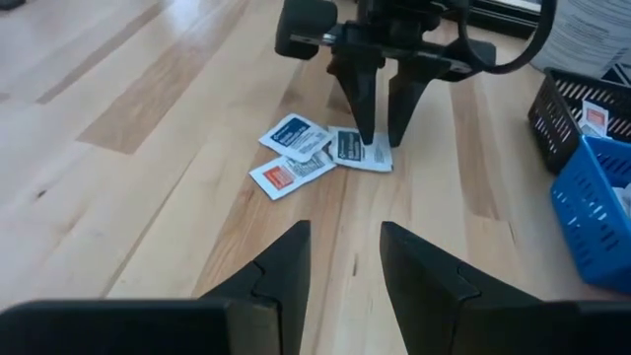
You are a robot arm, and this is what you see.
Vector, fingertips to the blue-marked packet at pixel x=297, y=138, camera axes x right, y down, z forward, millimeters.
(-27, -54, 171)

